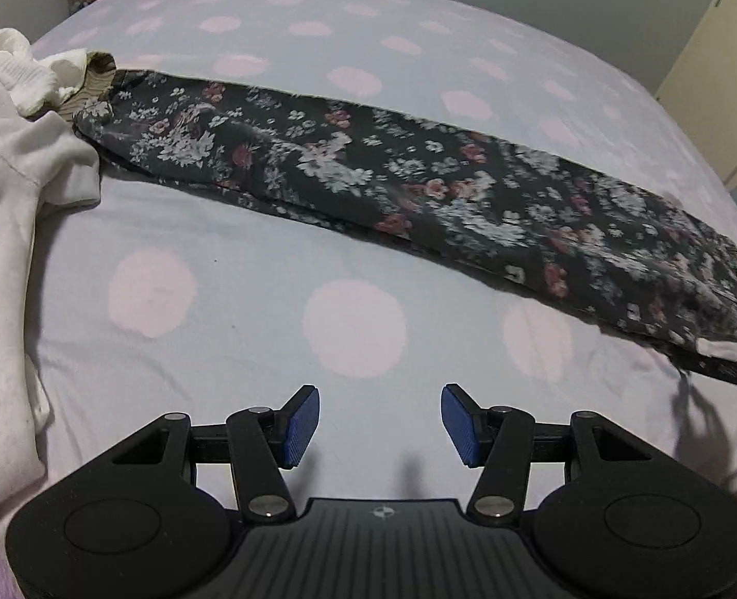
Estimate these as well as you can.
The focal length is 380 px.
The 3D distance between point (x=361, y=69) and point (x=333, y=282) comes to 33.9 centimeters.
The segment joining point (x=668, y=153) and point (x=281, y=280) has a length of 77.0 centimeters.
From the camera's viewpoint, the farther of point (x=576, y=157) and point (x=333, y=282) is point (x=576, y=157).
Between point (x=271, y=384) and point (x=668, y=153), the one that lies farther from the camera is point (x=668, y=153).
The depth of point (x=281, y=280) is 25.2 centimeters.
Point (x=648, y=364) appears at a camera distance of 27.5 centimeters.
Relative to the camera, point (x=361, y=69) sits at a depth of 43.3 centimeters.
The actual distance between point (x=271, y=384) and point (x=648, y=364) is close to 31.9 centimeters.
